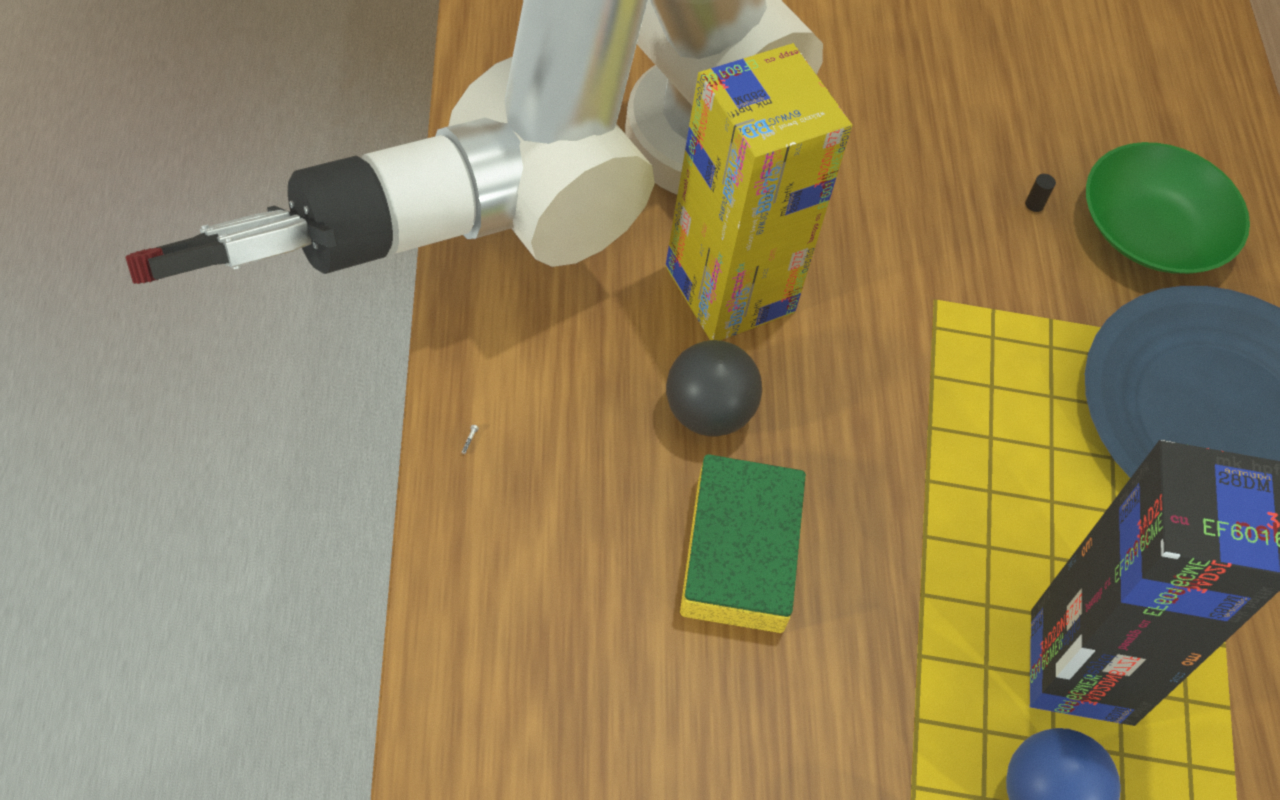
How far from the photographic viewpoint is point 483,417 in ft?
3.459

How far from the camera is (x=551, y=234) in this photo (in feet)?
3.289

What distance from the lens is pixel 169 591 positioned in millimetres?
1788

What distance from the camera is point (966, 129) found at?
4.065 feet

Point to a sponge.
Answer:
(744, 544)

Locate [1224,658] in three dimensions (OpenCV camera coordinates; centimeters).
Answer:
(39.0, 17.2, 100.5)

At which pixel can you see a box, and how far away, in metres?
(754, 189), 0.959 metres

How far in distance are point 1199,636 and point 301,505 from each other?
4.094 ft

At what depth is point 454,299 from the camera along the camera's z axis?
1105 mm

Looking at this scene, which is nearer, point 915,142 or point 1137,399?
point 1137,399

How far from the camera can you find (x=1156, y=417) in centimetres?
109.8

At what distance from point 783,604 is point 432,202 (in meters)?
0.342

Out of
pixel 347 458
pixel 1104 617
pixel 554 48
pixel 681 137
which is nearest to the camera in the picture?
pixel 1104 617

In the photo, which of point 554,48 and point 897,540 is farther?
point 897,540

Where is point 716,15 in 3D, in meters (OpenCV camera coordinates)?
(0.052, -0.260, 1.018)

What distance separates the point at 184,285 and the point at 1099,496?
1.354 meters

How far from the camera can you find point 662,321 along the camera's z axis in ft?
3.645

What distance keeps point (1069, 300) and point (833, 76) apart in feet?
0.905

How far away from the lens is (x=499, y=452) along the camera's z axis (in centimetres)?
104.1
